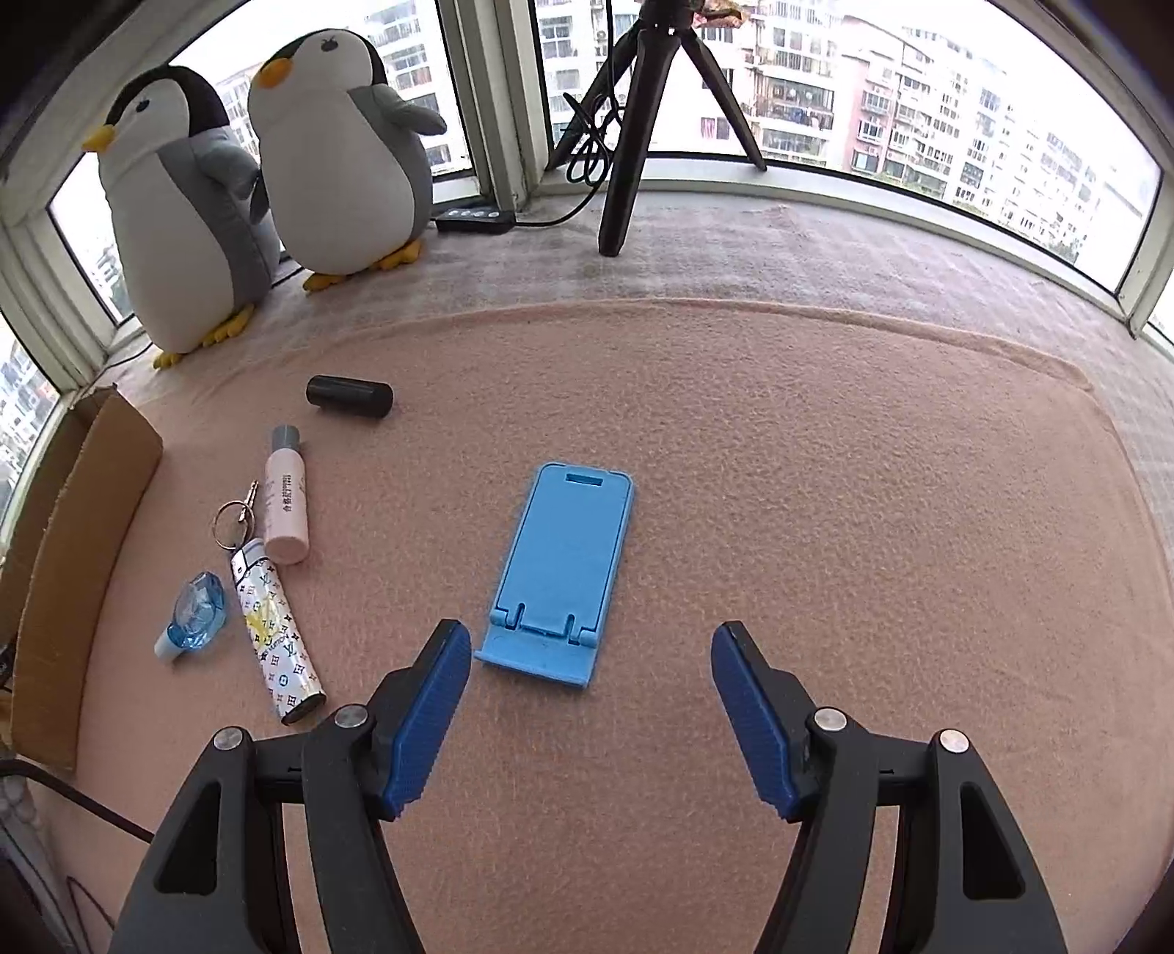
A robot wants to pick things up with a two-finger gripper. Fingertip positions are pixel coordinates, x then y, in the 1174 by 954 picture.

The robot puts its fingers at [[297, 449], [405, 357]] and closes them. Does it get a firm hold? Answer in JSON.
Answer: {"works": false, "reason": "blocked"}

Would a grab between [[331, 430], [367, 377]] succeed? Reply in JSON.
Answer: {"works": true}

